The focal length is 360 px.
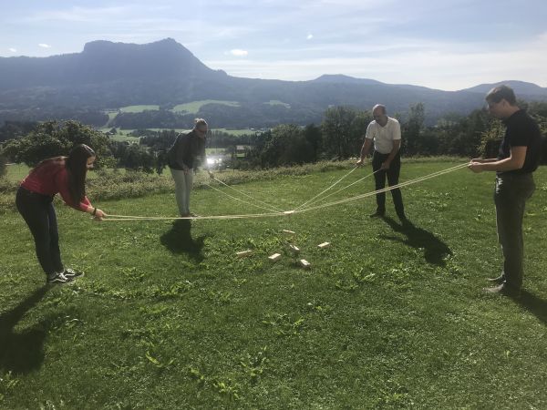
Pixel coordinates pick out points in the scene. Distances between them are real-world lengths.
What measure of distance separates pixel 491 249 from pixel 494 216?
2.43 m

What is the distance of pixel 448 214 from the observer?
32.6 feet

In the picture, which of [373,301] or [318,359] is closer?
[318,359]

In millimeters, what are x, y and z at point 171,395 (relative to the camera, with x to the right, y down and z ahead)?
(-1142, 2146, 4008)

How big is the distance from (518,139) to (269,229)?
5.67 meters

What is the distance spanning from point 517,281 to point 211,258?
5.46 m

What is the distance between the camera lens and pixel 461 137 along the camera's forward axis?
6681cm

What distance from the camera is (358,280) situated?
6.36m

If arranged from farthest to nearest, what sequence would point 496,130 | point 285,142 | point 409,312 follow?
point 285,142 → point 496,130 → point 409,312

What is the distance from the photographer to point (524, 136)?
5.02 meters

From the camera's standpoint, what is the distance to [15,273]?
266 inches

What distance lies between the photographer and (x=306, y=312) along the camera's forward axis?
217 inches

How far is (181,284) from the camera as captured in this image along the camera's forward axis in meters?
6.30

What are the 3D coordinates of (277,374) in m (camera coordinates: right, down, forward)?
(0.05, 2.03, 4.26)

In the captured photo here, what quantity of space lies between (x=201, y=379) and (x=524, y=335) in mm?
4246

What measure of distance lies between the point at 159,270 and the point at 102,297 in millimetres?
1172

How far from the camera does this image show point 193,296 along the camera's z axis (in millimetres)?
6000

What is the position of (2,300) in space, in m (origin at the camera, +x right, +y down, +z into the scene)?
(-4.47, 1.57, 5.88)

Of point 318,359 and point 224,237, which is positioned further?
point 224,237

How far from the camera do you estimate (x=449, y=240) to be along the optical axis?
817 cm

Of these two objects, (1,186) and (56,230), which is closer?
(56,230)

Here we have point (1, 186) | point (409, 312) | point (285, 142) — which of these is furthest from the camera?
point (285, 142)

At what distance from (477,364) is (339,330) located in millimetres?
1697
